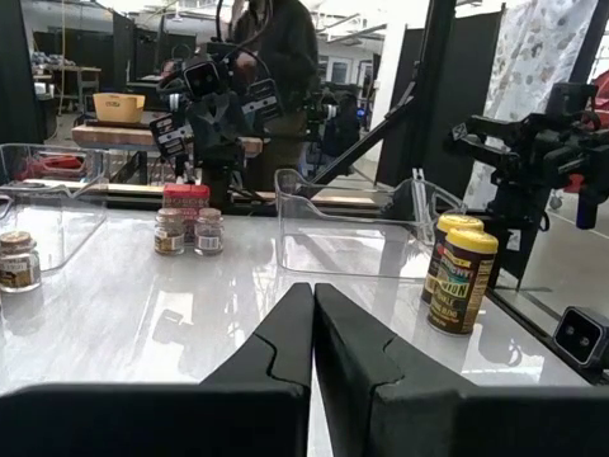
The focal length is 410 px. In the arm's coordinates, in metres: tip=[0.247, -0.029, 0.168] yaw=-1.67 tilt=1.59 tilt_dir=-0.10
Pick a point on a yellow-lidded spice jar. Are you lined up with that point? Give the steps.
Yellow-lidded spice jar: pixel (471, 245)
Spot straight below the gripper: below the image
Error right in the image ~ 0.193 m
Error up in the image ~ 0.294 m
Image right, in the arm's axes = (cos(yaw), sin(yaw)) = (cos(-1.67), sin(-1.67)) = (-0.099, -0.995)
Image up, in the arm's axes = (-sin(yaw), cos(yaw)) = (0.995, -0.099)
Move = error right * image right + error up * image up = 0.193 * (-0.099, -0.995) + 0.294 * (0.995, -0.099) = (0.273, -0.221) m
New position = tip + move = (0.247, -0.029) + (0.273, -0.221) = (0.520, -0.250) m
Distance to move = sqrt(0.273**2 + (-0.221)**2) = 0.351 m
Lined up (within 0.02 m)? 0.351 >= 0.02, so no
